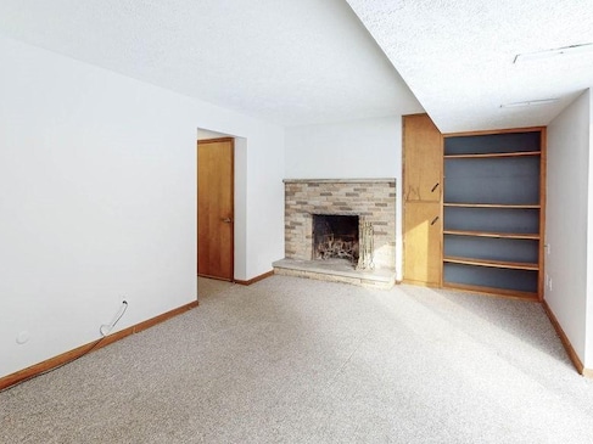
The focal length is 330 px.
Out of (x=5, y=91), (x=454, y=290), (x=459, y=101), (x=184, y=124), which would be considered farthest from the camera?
(x=454, y=290)

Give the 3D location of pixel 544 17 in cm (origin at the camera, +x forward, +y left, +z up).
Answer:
(139, -108, 89)

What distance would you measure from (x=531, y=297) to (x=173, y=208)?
4229mm

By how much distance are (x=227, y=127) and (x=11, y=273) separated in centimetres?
254

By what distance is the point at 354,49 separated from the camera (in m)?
2.30

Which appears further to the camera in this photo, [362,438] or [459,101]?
[459,101]

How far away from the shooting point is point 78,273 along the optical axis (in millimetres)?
2722

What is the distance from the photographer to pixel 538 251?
381cm

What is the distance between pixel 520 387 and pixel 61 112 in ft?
12.2

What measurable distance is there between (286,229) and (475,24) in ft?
13.6

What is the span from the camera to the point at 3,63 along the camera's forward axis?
227 centimetres

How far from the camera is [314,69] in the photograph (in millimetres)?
2716

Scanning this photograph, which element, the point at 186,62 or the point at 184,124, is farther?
the point at 184,124

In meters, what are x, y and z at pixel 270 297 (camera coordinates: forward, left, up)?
(4.07, 0.30, -0.91)

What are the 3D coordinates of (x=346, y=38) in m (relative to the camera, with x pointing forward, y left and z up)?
(2.14, -0.33, 1.18)

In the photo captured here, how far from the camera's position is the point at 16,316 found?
239 centimetres

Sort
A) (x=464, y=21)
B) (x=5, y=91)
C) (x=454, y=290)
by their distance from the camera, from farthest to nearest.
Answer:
(x=454, y=290) > (x=5, y=91) > (x=464, y=21)

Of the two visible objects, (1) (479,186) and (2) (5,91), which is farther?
(1) (479,186)

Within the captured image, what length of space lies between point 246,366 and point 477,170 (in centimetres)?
363

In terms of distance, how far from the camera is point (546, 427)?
5.63ft

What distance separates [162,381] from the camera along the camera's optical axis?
2313 millimetres

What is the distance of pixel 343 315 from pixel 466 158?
2613mm

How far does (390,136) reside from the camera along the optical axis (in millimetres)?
4509
